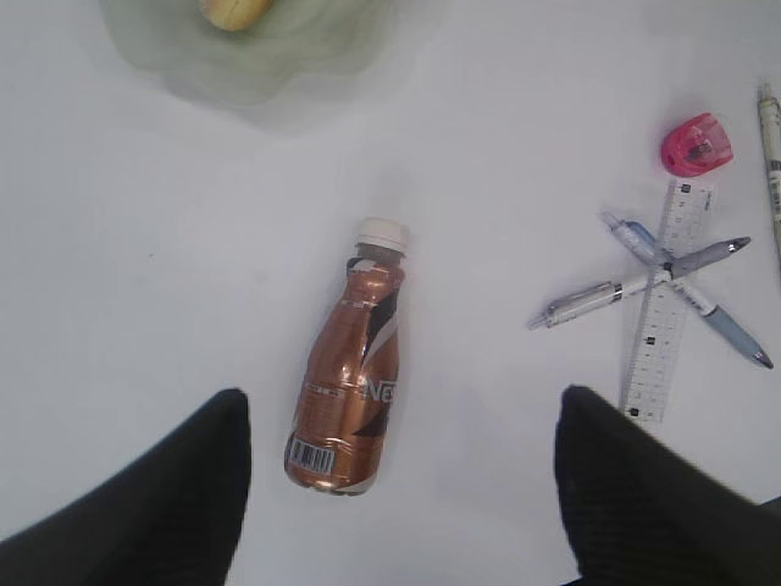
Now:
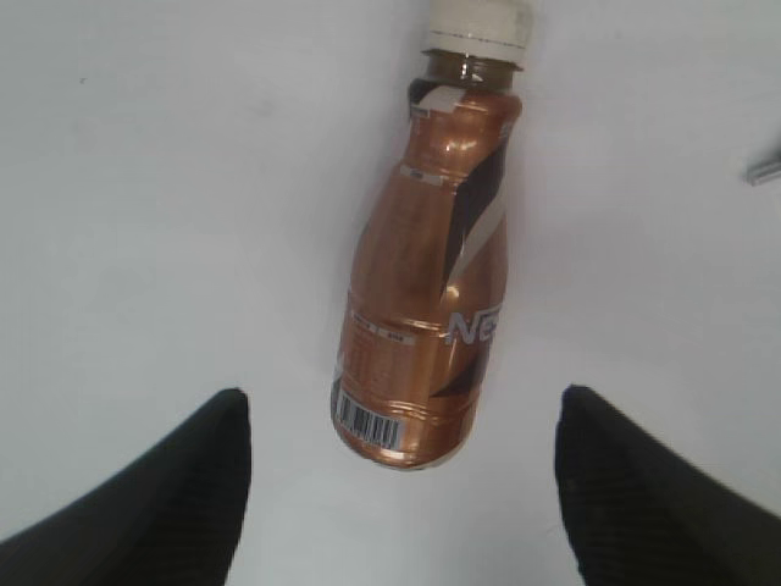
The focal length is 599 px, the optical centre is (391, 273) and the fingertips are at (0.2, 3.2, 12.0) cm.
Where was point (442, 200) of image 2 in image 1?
[363, 315]
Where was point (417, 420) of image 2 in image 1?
[343, 452]
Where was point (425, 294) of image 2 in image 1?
[352, 366]
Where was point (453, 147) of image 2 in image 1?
[369, 288]
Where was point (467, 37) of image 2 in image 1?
[378, 237]
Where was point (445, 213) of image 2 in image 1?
[365, 321]
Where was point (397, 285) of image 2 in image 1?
[335, 361]
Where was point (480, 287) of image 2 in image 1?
[383, 368]
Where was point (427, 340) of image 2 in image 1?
[352, 394]
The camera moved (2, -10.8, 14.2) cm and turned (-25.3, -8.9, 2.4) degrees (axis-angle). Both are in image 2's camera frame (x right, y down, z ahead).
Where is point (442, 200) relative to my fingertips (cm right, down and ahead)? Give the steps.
Same point in image 1: (363, 315)
Lens distortion: small
With the camera's turn undone = (363, 315) rotated by (25.3, 8.9, -2.4) degrees = (455, 38)
Shift in y = 38 - 200 = -162 px
Pixels from centre = 38 - 273 = -235 px
Depth = (focal length * move down - pixels from centre * move ahead) / shift = (599 * (-10.8) - (-235) * 14.2) / (-162) = (-6469.2 - (-3337)) / (-162) = -3132.2 / (-162) = 19.3 cm
Right of the camera = (x - centre x) * depth / focal length = (442 - 391) * 19.3 / 599 = 1.6 cm
Down from the camera = (y - centre y) * depth / focal length = (200 - 273) * 19.3 / 599 = -2.4 cm
From the fingertips = (right, down, depth) - fingertips = (1.6, -2.4, 19.3) - (0.2, 3.2, 12.0) = (1.4, -5.6, 7.3) cm
Would closing now pinch that exact spot? no
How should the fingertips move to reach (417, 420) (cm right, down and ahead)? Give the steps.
Same point in image 1: (343, 452)
Lens distortion: small
With the camera's turn undone = (343, 452) rotated by (25.3, 8.9, -2.4) degrees = (440, 181)
Shift in y = 181 - 420 = -239 px
Pixels from centre = 181 - 273 = -92 px
Depth = (focal length * move down - pixels from centre * move ahead) / shift = (599 * (-10.8) - (-92) * 14.2) / (-239) = (-6469.2 - (-1306.4)) / (-239) = -5162.8 / (-239) = 21.6 cm
Right of the camera = (x - centre x) * depth / focal length = (417 - 391) * 21.6 / 599 = 0.9 cm
Down from the camera = (y - centre y) * depth / focal length = (420 - 273) * 21.6 / 599 = 5.3 cm
From the fingertips = (right, down, depth) - fingertips = (0.9, 5.3, 21.6) - (0.2, 3.2, 12.0) = (0.7, 2.1, 9.6) cm
Would closing now pinch that exact spot? no
